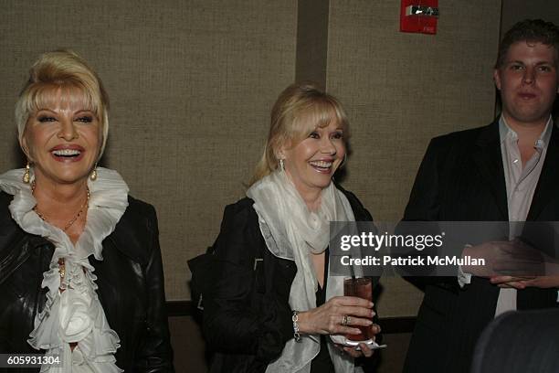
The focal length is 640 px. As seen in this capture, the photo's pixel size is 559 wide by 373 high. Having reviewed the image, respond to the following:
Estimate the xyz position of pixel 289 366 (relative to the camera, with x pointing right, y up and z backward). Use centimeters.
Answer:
(3, -60, -214)

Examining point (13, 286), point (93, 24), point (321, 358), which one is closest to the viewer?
point (13, 286)

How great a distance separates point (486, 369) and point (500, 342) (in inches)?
1.2

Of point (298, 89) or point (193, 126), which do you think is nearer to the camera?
point (298, 89)

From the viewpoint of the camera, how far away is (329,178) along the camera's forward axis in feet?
7.68

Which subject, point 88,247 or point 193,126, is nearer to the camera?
point 88,247

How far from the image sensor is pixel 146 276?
198 cm

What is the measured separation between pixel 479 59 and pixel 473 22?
0.19 meters

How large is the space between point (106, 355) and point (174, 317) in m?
1.45

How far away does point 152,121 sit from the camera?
3.21 meters

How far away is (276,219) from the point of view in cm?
226

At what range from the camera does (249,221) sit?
2240 mm

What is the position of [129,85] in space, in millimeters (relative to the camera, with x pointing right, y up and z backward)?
(-742, 498, -3152)

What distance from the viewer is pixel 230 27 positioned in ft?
10.8

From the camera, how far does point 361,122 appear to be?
313cm

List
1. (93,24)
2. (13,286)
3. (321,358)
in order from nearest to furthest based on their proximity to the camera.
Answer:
1. (13,286)
2. (321,358)
3. (93,24)

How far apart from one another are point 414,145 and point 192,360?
1.60m

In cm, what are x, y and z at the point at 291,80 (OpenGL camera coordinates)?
(7, 57, -344)

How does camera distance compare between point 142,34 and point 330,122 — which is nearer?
point 330,122

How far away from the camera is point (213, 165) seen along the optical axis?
3.34 m

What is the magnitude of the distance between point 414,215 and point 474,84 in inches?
42.9

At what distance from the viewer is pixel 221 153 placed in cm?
335

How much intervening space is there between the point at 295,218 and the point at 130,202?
0.59 meters
